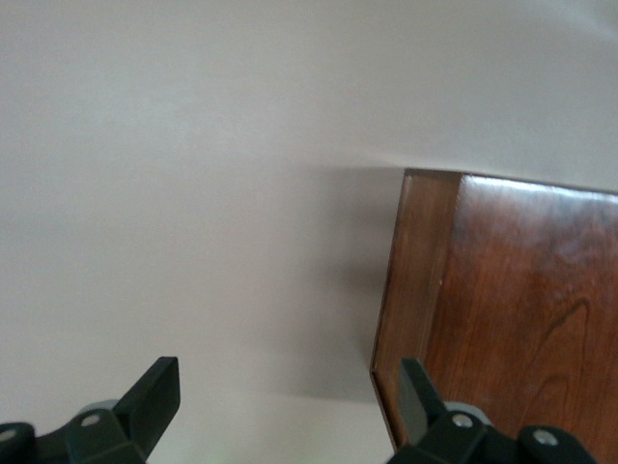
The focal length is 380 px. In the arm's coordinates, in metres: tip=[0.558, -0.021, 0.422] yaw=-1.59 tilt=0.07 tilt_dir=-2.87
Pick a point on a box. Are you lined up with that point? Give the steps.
Box: pixel (512, 318)
Spot straight below the gripper: (300, 232)
Gap right in the picture ≈ 0.227 m
Gap up in the picture ≈ -0.067 m
Picture right, in the arm's axes = (cos(yaw), sin(yaw)) = (cos(-1.59), sin(-1.59)) = (-0.019, -1.000)
Picture up, in the arm's axes = (-sin(yaw), cos(yaw)) = (1.000, -0.019)
Move = gap right * picture right + gap up * picture up = 0.227 * (-0.019, -1.000) + (-0.067) * (1.000, -0.019) = (-0.071, -0.226) m
Goal = tip + move = (0.558, -0.021) + (-0.071, -0.226) = (0.487, -0.247) m
Length of the move = sqrt((-0.071)^2 + (-0.226)^2) = 0.237 m
Lined up (within 0.02 m)? 0.237 >= 0.02, so no
